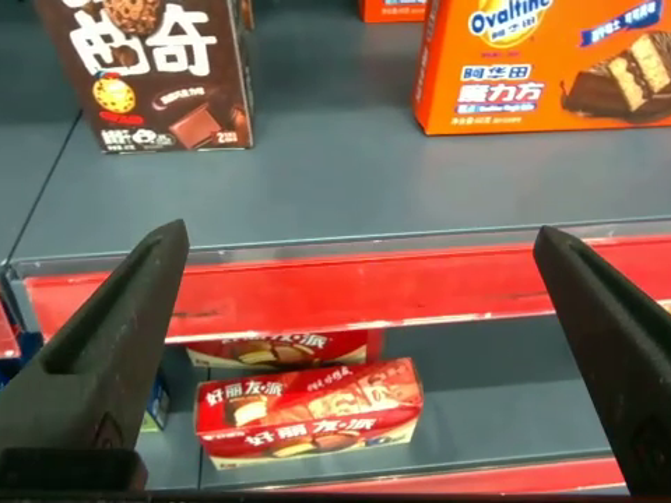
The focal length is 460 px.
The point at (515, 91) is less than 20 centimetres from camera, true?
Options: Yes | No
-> No
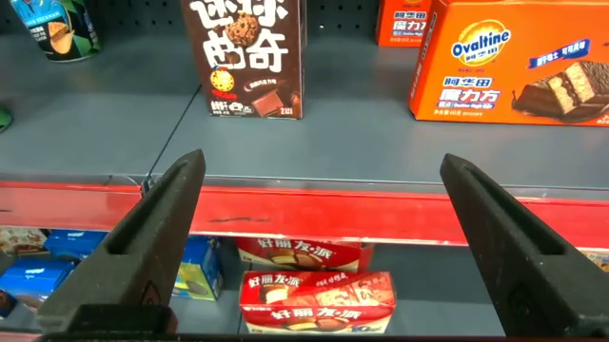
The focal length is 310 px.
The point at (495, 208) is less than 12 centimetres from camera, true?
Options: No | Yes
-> Yes
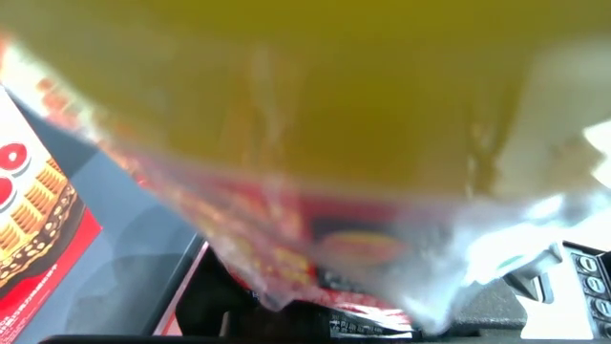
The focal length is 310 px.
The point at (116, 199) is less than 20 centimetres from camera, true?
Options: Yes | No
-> No
